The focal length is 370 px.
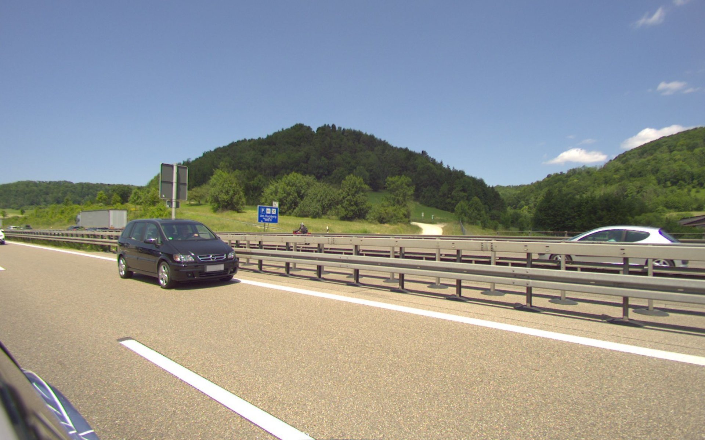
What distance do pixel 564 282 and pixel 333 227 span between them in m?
61.4

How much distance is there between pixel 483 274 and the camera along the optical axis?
6.54m

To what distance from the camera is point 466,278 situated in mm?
6698

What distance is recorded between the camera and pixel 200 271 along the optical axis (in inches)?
347

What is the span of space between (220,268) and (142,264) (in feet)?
6.35

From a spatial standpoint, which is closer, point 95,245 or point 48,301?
point 48,301

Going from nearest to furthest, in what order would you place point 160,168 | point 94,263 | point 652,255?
point 652,255
point 94,263
point 160,168

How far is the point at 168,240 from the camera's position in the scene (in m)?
9.59

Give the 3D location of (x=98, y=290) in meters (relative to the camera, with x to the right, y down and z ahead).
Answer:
(-5.73, 1.60, 8.43)

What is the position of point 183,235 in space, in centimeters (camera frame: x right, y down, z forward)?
(-476, 49, 1064)

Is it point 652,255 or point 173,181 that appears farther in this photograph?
point 173,181

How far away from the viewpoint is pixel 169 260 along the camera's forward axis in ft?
28.0

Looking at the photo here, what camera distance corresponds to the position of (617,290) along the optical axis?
523 centimetres

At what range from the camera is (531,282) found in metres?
5.93

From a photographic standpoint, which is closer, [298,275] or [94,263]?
[298,275]

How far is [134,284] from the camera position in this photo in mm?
9195

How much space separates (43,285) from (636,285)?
1244 centimetres

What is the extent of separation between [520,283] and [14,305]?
921cm

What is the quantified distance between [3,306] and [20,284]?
3.30 metres

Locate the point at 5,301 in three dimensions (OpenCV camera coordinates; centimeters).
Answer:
(-684, 161, 734)

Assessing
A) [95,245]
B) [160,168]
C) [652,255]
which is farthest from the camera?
[95,245]

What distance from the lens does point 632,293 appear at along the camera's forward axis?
16.8 feet

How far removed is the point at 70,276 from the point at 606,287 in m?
13.4
